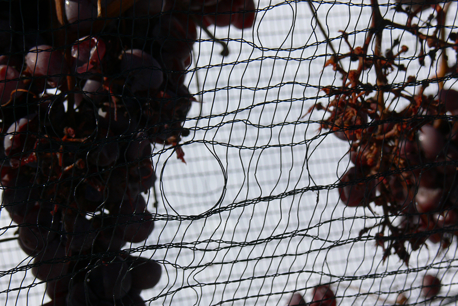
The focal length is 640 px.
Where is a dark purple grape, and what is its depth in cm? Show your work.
Location: (134, 221)
Endpoints: (135, 242), (138, 197)
Span in pixels = √((138 - 135)² + (242 - 197)²) = 45 px
Physical span ≈ 1.7 cm
Distance = focal length · physical span / span in pixels = 640 · 1.7 / 45 = 24.2 cm
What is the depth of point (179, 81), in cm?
24.9
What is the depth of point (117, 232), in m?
0.240
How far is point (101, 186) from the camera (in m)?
0.232
